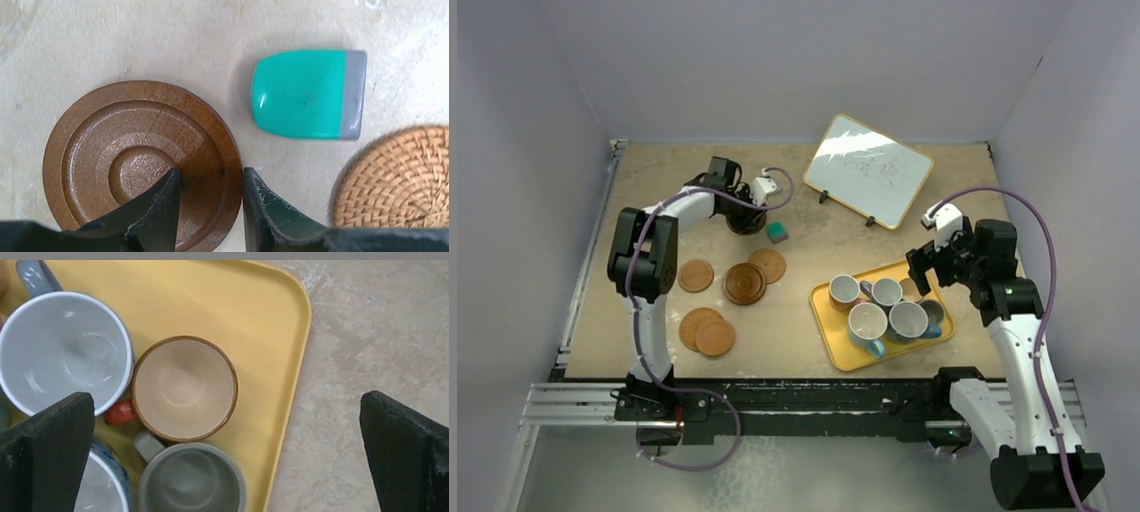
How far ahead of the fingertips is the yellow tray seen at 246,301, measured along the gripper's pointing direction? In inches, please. 6
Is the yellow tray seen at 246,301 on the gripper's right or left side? right
